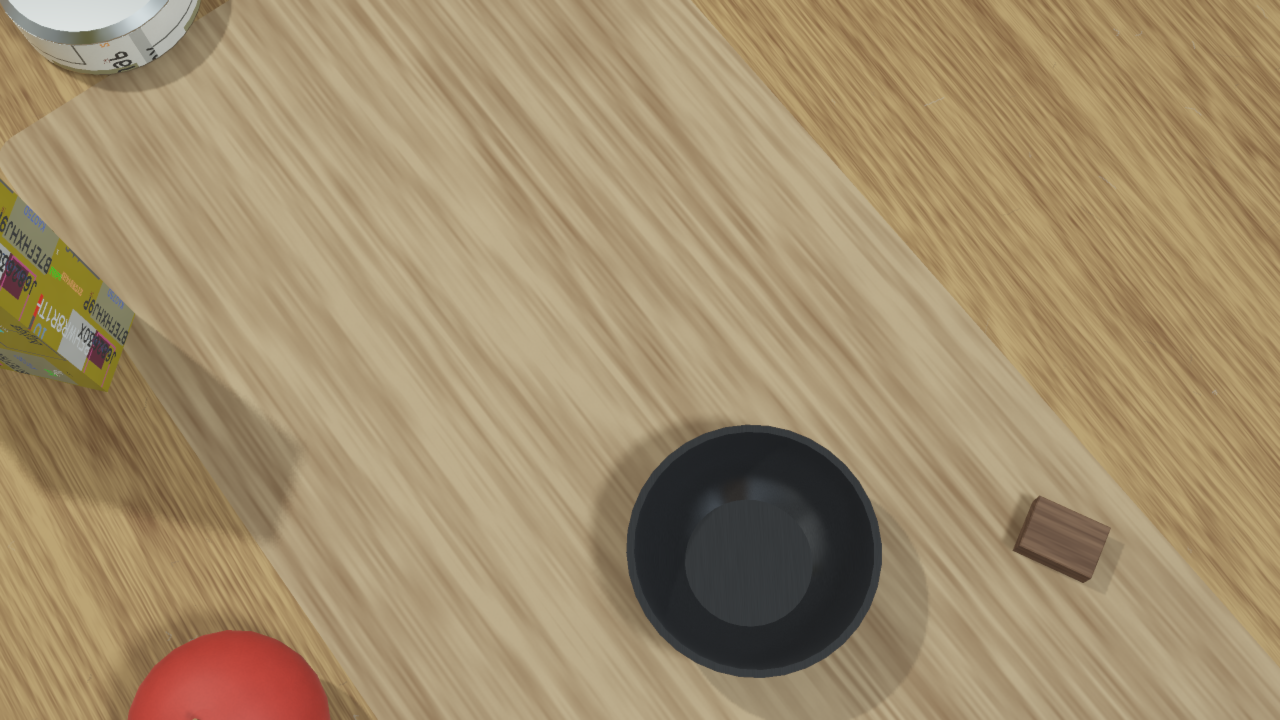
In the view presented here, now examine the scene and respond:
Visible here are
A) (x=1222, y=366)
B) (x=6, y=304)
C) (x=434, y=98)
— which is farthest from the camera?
(x=434, y=98)

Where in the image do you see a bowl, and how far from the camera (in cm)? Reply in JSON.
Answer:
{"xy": [754, 551], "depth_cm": 58.8}

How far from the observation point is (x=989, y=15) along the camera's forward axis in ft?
2.19

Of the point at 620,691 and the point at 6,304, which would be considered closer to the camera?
the point at 6,304

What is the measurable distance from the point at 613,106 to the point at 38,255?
253mm

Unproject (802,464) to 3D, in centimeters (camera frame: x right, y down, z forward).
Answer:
(6.5, 4.2, 58.1)

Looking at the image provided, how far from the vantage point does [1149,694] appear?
0.57 m

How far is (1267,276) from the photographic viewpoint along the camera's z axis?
0.63m

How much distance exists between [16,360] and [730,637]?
31.0cm

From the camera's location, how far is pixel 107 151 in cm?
64.9

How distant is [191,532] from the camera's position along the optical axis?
59.7 cm

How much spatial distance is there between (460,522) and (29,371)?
19.3 cm

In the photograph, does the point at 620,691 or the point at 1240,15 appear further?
the point at 1240,15

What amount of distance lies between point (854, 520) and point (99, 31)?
38.2 cm

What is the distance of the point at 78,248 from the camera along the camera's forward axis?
2.082ft

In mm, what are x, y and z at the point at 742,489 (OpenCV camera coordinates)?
(42, 53, 593)

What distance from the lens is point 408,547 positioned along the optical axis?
0.59 meters

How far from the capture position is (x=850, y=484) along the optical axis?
1.855 ft
